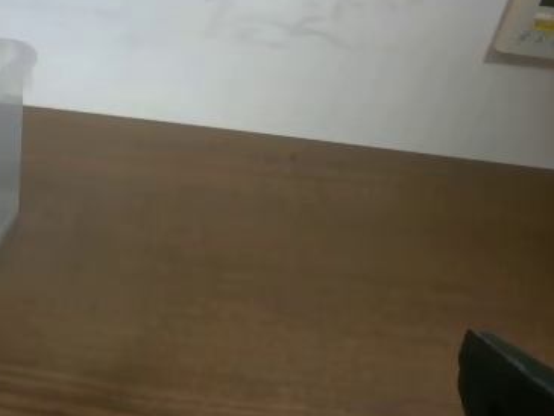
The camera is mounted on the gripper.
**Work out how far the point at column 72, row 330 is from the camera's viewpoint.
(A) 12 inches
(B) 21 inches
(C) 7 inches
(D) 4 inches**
A

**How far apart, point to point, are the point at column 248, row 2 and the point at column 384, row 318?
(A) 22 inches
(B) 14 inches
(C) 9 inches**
B

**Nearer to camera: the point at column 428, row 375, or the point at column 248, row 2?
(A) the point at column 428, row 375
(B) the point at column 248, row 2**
A

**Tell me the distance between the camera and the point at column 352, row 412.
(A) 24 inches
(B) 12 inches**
B

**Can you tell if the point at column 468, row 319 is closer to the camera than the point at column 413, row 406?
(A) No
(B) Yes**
A

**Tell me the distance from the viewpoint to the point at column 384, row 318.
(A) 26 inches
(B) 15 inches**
B

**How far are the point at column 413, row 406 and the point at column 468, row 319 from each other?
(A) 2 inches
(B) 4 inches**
B

